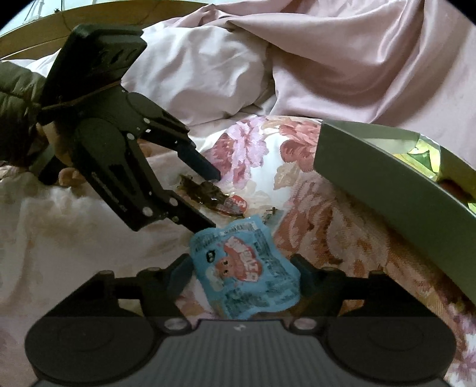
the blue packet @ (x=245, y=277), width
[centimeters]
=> Width-wise, the blue packet @ (x=245, y=277) comes in at 5.3 cm.
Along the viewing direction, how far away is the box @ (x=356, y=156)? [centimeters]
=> From the lens, the box @ (x=356, y=156) is about 11.2 cm away.
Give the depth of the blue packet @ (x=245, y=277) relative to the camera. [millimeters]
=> The blue packet @ (x=245, y=277) appears at a camera distance of 122 mm.
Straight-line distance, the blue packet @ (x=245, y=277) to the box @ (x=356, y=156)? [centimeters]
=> The direct distance between the blue packet @ (x=245, y=277) and the box @ (x=356, y=156) works out to 9.5 cm.
